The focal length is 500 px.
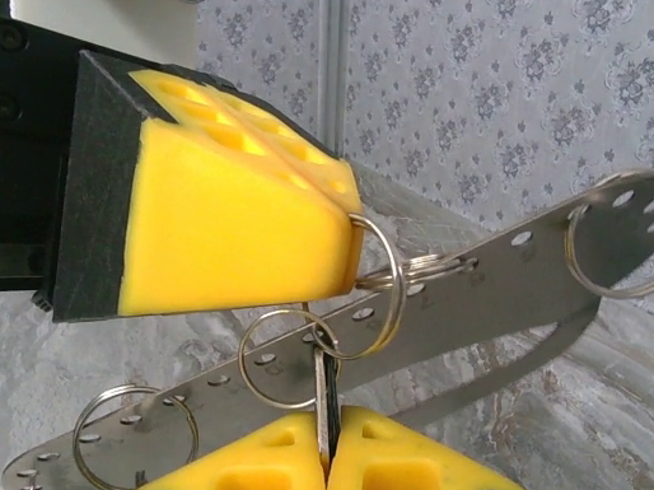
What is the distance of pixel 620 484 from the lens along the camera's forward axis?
383 mm

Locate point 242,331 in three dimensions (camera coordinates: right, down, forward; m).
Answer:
(-0.089, 0.091, 0.518)

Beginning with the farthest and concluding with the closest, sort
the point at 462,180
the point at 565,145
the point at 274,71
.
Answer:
the point at 274,71 > the point at 462,180 > the point at 565,145

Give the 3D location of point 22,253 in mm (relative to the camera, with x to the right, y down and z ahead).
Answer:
(-78, 2, 125)

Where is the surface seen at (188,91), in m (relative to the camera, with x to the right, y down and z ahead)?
(-0.031, -0.034, 0.110)

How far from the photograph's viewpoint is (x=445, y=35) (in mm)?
701

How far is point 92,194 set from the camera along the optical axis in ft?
0.31

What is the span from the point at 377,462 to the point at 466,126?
27.84 inches

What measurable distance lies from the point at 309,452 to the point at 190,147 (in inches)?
2.01

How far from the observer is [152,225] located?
81 mm

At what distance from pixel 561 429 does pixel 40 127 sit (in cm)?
45.1

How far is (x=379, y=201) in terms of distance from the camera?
2.561 feet

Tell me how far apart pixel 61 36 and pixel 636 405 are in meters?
0.52

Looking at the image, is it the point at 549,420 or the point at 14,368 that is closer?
the point at 549,420

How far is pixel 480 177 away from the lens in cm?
72.6

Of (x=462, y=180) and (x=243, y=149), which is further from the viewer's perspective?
(x=462, y=180)

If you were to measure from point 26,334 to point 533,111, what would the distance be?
2.108 feet

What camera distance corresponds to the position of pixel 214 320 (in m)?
0.53

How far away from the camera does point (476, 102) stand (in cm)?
69.5

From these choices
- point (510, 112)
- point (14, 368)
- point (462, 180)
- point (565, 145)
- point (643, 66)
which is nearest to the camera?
point (14, 368)

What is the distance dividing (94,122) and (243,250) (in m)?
0.04

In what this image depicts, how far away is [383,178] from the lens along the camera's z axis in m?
0.86

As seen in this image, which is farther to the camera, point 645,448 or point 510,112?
point 510,112
